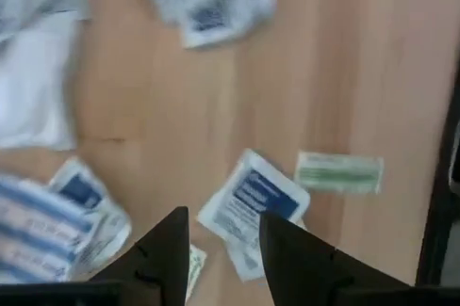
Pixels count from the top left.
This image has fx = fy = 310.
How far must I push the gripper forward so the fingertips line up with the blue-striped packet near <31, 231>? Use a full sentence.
Measured along the approach axis, the fingertips are short of the blue-striped packet near <31, 231> by 4.1cm.

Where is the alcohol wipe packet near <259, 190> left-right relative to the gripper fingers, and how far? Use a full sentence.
The sideways correction needed to align the end effector with the alcohol wipe packet near <259, 190> is 2.5cm right.

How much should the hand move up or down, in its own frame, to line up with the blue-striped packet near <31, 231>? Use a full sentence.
On the wrist cam picture, the blue-striped packet near <31, 231> is away from where the fingers aim, vertically, by 2.9cm down.

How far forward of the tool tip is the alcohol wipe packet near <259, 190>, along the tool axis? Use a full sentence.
The forward distance from the fingertips along the tool axis to the alcohol wipe packet near <259, 190> is 7.1cm.

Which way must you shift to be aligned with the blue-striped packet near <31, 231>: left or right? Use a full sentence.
To grasp the blue-striped packet near <31, 231>, the jaws have to slide left.

